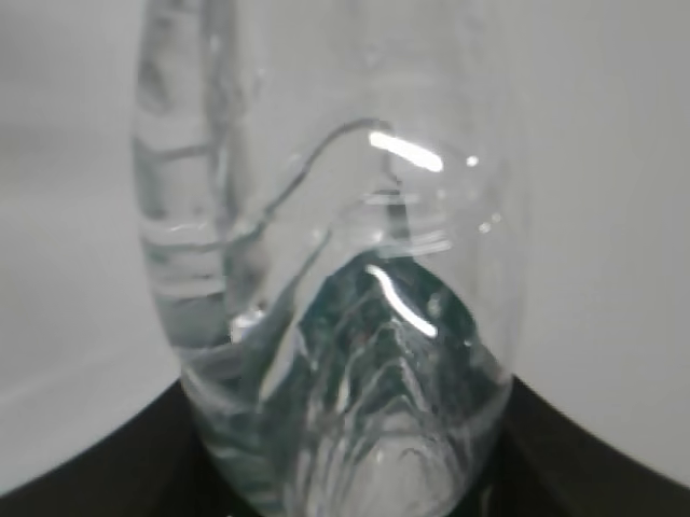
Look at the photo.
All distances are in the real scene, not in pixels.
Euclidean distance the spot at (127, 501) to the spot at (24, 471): 8 inches.
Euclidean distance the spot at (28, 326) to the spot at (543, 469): 9 inches.
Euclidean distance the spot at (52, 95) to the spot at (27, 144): 1 inch.
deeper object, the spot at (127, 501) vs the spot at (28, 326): The spot at (28, 326).
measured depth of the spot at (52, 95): 9 inches.
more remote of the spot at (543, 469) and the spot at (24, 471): The spot at (24, 471).
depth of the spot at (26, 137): 9 inches.
